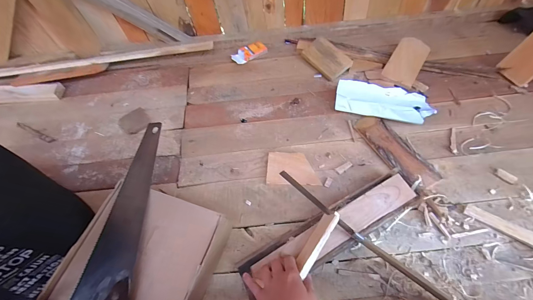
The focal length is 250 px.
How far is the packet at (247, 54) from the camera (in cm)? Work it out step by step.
Endpoints: (232, 60), (264, 44)
Physical span ≈ 12.5 cm
Span in pixels = √((264 - 232)² + (60 - 44)²) = 36 px
Distance from the camera = focal length · physical span / span in pixels = 250 · 12.5 / 36 = 86.8 cm
